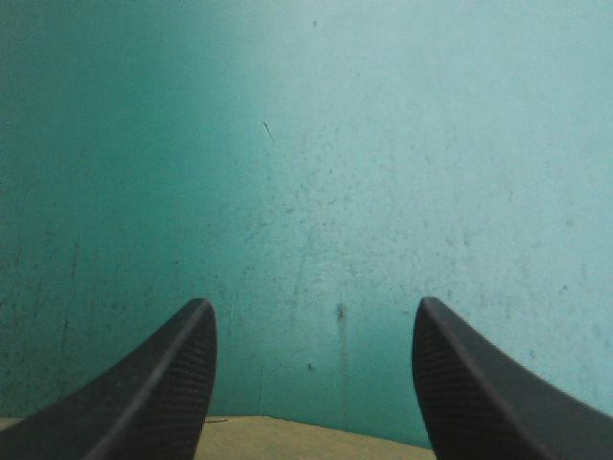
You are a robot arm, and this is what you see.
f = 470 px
> what is distance of pixel (158, 312) to the camera
Estimated at 32.3 centimetres.
> How far away does pixel (430, 439) sit from the point where this was shot?
I'd estimate 10.8 centimetres.
> Give me the depth of pixel (20, 353).
It's about 33.3 centimetres away.
> Guess how far pixel (341, 57) is from the lens.
I'd estimate 35.2 centimetres.
> Which one is less deep in the scene, pixel (121, 92) or pixel (542, 298)?
It looks like pixel (542, 298) is nearer.
> How far off is pixel (20, 353) from pixel (121, 92)?
Roughly 20.5 centimetres in a straight line.
